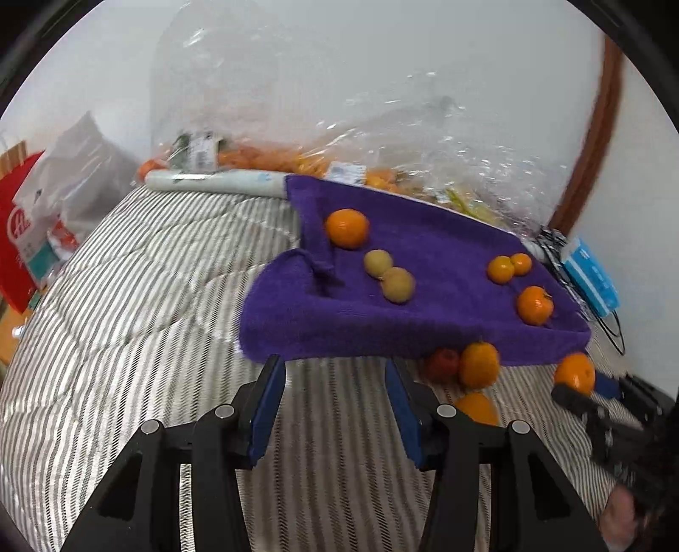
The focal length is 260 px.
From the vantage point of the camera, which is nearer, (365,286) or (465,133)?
(365,286)

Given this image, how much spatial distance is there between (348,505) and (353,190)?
0.985ft

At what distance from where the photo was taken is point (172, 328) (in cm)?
15.3

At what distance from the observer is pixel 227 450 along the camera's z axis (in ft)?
0.197

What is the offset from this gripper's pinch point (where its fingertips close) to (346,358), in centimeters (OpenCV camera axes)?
(0.8, 0.7, 3.7)

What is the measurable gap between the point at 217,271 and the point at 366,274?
0.128 meters

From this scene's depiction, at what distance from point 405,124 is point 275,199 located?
25.2 centimetres

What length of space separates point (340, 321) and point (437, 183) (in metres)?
0.323

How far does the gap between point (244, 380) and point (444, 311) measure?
0.171 metres

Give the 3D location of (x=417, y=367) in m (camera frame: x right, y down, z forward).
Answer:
(0.059, 0.051, 0.171)

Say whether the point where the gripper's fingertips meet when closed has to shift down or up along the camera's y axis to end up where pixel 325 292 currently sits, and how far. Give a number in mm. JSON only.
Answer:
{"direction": "up", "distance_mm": 36}

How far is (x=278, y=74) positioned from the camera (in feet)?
0.877

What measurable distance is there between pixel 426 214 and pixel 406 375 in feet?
0.880

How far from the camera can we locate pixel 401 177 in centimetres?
38.3

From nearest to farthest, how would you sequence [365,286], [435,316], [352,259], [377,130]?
[435,316] < [365,286] < [352,259] < [377,130]

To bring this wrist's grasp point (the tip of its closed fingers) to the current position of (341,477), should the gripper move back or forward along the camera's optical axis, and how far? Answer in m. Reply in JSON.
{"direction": "back", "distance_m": 0.019}

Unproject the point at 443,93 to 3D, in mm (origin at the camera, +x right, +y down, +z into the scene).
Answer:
(196, -361, 333)

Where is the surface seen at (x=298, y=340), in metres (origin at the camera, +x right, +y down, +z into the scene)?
(-0.020, 0.027, 0.150)

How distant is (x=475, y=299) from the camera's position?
0.782ft

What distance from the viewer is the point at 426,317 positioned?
0.513ft

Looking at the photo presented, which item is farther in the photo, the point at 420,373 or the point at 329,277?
the point at 329,277

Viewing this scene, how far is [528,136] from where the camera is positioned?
0.377 m

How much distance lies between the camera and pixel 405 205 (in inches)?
12.07

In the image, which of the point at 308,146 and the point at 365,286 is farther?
the point at 308,146

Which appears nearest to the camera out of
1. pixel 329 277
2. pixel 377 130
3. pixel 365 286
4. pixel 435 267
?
pixel 329 277

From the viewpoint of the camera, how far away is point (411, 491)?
109 mm

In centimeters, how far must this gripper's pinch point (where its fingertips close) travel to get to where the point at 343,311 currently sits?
3.0
